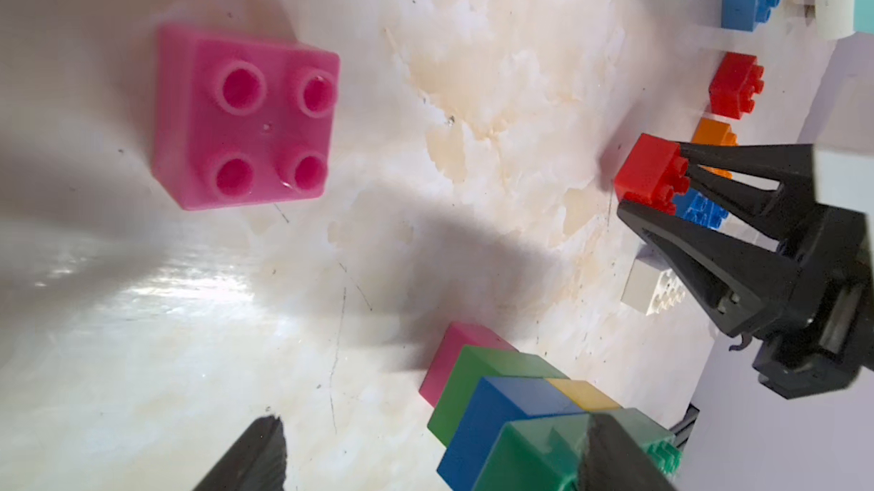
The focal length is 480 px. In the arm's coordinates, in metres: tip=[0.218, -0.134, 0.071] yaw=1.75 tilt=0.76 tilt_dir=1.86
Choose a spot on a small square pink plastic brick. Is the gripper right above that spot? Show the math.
Small square pink plastic brick: pixel (245, 95)
Where the gripper would land: (280, 302)
Offset right in the image ≈ -0.011 m
Offset up in the image ≈ 0.062 m
Image right, in the arm's axes = (cos(yaw), sin(yaw)) = (cos(1.75), sin(1.75)) = (-0.178, 0.984)
Image up, in the arm's axes = (-sin(yaw), cos(yaw)) = (-0.984, -0.178)
Move = offset right · image right + offset up · image up = -0.011 · (-0.178, 0.984) + 0.062 · (-0.984, -0.178) = (-0.059, -0.022) m
New position = tip + move = (0.218, -0.134) + (-0.059, -0.022) = (0.159, -0.156) m
Length of the move = √((-0.059)² + (-0.022)²) = 0.063 m
Lined up (within 0.02 m)? 0.063 ≥ 0.02, so no
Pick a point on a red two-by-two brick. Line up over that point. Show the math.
Red two-by-two brick: pixel (649, 182)
Where the gripper would land: (280, 302)
Offset right in the image ≈ 0.178 m
Offset up in the image ≈ -0.009 m, ignoring height (the point only appears above the landing spot because of the viewpoint)
Image right, in the arm's axes = (cos(yaw), sin(yaw)) = (cos(1.75), sin(1.75)) = (-0.178, 0.984)
Image up, in the arm's axes = (-sin(yaw), cos(yaw)) = (-0.984, -0.178)
Move = offset right · image right + offset up · image up = 0.178 · (-0.178, 0.984) + (-0.009) · (-0.984, -0.178) = (-0.023, 0.177) m
New position = tip + move = (0.218, -0.134) + (-0.023, 0.177) = (0.195, 0.043) m
Length of the move = √((-0.023)² + 0.177²) = 0.178 m
Lined up before moving (within 0.02 m)? 0.178 ≥ 0.02, so no
